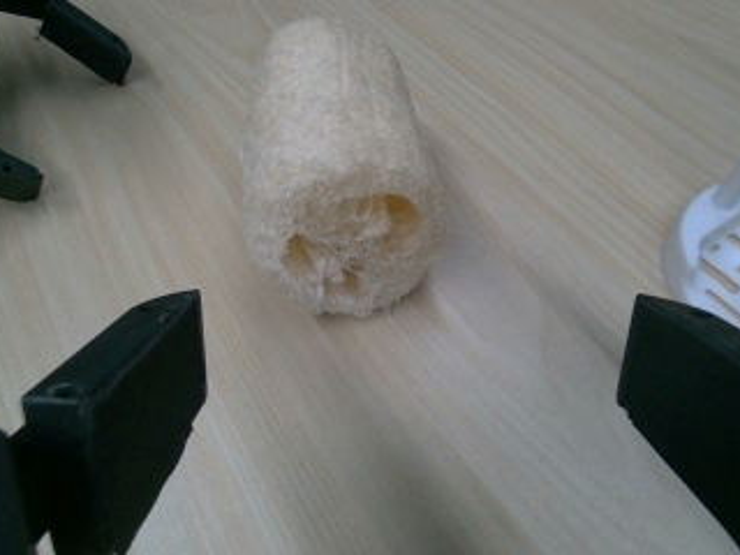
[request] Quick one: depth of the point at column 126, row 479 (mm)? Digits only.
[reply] 65
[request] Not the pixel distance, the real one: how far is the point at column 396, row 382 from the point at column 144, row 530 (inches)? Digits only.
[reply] 3.4
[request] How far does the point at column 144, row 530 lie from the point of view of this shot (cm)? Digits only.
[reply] 14.4
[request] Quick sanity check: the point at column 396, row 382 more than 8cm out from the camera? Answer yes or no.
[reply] Yes
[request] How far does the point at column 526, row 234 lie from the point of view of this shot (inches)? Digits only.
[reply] 7.6
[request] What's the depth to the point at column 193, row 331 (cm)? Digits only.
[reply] 8.4
